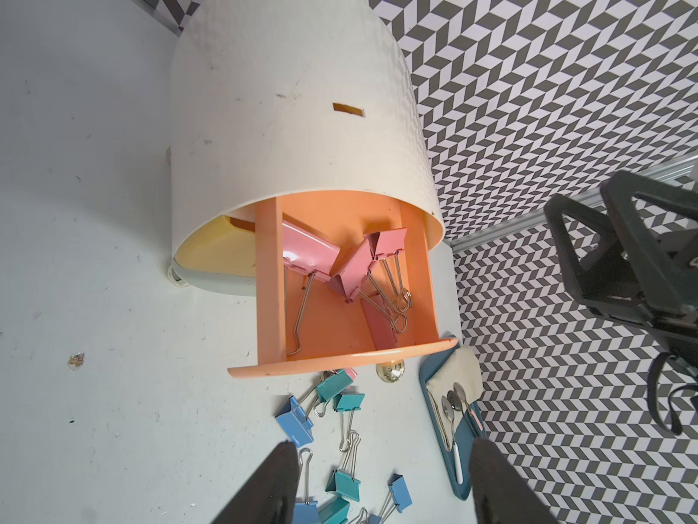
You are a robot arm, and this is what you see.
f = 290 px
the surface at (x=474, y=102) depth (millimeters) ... 522
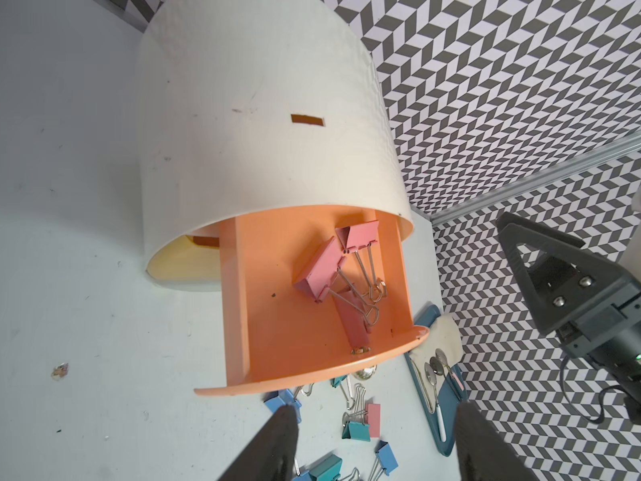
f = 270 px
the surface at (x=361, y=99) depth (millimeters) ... 231
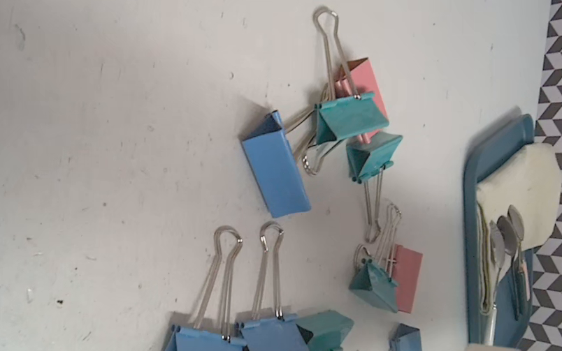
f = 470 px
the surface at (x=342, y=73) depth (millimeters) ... 349
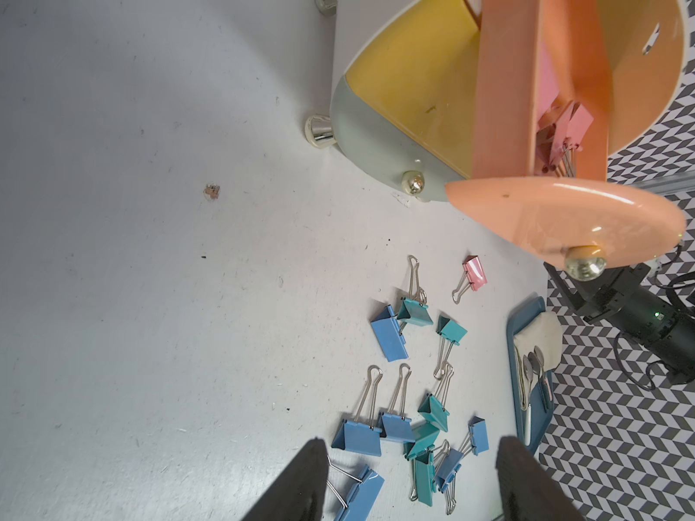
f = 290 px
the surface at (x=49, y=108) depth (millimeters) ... 189
